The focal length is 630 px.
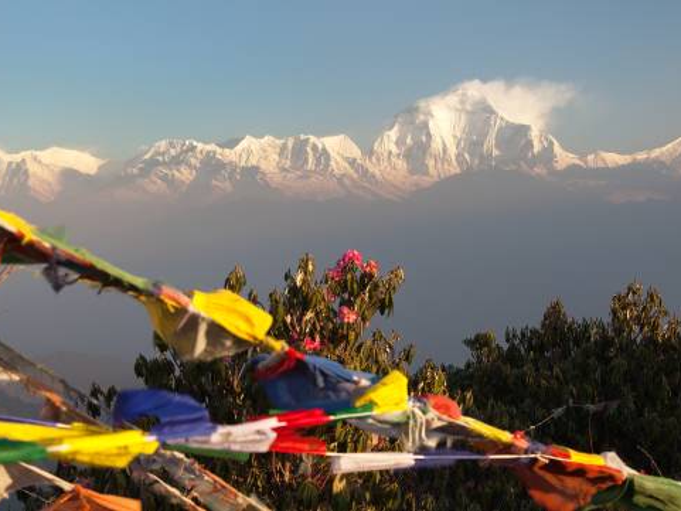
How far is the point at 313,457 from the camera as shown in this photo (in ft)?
22.0

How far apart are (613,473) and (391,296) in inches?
173

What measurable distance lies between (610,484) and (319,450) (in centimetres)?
211

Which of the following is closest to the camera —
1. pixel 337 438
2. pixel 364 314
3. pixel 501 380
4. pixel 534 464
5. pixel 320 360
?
pixel 320 360

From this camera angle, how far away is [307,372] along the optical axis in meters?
3.22

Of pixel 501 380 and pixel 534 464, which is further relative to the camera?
pixel 501 380

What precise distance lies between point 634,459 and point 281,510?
7.93 meters

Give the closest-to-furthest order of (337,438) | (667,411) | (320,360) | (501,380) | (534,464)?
(320,360) < (534,464) < (337,438) < (667,411) < (501,380)

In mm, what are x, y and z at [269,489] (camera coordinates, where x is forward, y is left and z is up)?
(7198, 803, -2656)

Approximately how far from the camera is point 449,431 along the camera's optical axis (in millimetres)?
3586

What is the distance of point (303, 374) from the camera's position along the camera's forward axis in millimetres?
3230

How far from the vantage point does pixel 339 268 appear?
26.7 ft

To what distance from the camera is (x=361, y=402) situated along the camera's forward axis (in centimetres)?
314

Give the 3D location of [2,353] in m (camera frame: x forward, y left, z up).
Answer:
(3.36, 1.78, -0.52)

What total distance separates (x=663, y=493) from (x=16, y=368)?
4.02 metres

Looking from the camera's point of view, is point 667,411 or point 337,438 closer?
point 337,438

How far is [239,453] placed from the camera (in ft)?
9.70

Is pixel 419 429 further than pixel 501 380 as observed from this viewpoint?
No

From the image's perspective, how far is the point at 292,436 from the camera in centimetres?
316

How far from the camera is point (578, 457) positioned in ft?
13.0

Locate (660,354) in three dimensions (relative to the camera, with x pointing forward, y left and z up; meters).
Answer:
(13.73, -7.01, -2.17)

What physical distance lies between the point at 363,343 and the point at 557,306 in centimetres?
972

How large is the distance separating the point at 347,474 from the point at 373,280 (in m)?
2.37
